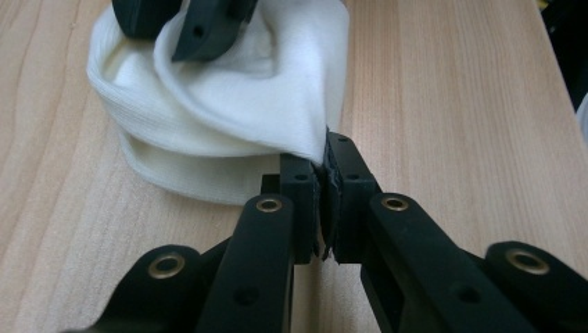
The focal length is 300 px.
- Is it more than 3 inches from the camera to the point at 43,89? Answer yes or no.
- Yes.
- What distance separates the point at 169,97 from the camera? Roughly is fine. Write numbers in words.
- Three inches.
- What's the distance from my viewpoint to the point at 408,251? Roughly is fine. Write numbers in words.
- Two inches.
- Measure how much further back the point at 352,33 is relative to the point at 407,176. Roughly is fine. Write numbers in words.
- One inch.
- From where the camera stands, is the point at 569,164 or the point at 43,300 closer?
- The point at 43,300.
